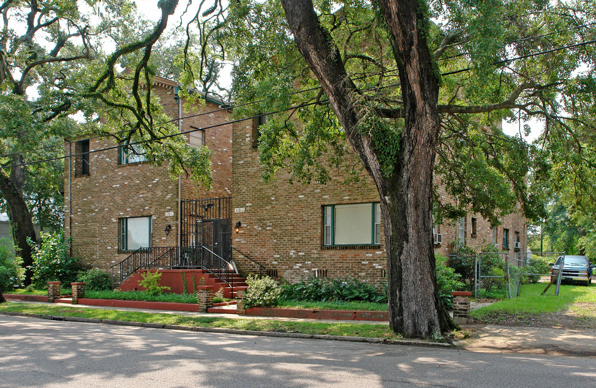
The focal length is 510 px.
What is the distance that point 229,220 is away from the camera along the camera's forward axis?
19.9 metres

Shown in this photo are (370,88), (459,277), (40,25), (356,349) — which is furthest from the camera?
(40,25)

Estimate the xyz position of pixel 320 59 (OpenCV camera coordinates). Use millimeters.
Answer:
(483, -2883, 10867)

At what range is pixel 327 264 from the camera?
1695 cm

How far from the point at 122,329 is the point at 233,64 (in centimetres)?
824

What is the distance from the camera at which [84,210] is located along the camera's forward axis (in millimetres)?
24159

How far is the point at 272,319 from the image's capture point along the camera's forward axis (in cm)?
1363

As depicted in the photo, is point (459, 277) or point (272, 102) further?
point (459, 277)

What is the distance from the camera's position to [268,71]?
1425cm

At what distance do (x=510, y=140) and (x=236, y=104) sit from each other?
24.8 feet

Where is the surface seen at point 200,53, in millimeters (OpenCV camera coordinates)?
(-3201, -4620, 16690)

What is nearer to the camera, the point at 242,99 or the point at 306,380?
the point at 306,380

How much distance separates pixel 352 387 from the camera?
621cm

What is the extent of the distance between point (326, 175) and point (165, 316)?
6164 millimetres

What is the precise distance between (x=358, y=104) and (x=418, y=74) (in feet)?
4.56

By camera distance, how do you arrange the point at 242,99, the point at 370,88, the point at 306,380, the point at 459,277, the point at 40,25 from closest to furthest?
the point at 306,380 → the point at 370,88 → the point at 242,99 → the point at 459,277 → the point at 40,25

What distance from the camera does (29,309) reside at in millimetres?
17149

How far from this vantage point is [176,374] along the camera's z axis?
6938mm

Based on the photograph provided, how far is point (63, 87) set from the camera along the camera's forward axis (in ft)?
52.8

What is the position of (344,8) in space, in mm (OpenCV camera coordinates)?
(1202, -4786, 13138)

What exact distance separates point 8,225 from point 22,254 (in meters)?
12.8

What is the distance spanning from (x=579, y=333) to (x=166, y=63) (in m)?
38.2

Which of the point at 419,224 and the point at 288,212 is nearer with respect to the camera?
the point at 419,224
